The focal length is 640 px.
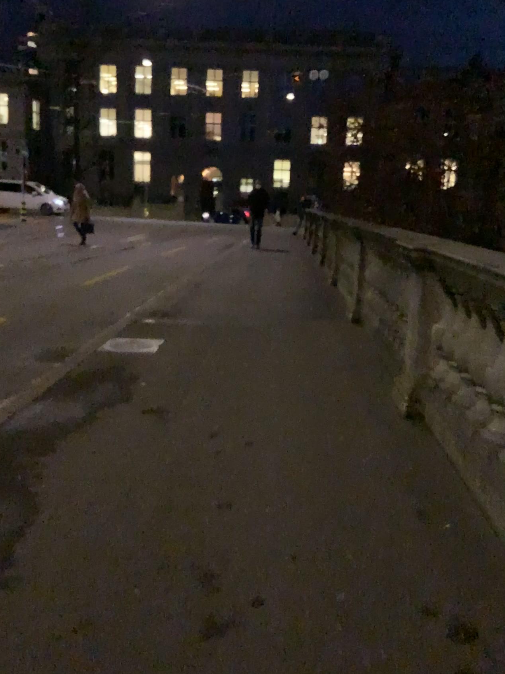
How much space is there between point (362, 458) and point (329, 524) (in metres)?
0.71

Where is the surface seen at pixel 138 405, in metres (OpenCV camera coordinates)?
(-0.73, 0.44, 4.12)

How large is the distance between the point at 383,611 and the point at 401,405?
2010 mm

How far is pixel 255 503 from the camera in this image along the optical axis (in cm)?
282

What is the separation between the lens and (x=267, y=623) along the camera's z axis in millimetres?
2028

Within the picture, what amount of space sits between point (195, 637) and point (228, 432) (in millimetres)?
1760

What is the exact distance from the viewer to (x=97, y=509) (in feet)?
9.04

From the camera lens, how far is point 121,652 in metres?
1.89

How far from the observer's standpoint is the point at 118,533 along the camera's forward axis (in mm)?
2562

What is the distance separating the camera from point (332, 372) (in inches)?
195

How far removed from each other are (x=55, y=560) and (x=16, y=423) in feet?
5.41

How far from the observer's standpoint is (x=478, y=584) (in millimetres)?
2226

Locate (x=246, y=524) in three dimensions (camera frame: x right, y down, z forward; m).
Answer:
(-0.03, 0.77, 2.63)

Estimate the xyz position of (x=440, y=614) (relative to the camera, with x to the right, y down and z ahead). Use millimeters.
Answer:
(605, 892, 2071)

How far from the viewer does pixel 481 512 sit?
2.63 metres

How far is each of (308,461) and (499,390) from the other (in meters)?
1.02

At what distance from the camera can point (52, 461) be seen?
3253mm

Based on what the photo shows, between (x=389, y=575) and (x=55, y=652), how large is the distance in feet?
3.72
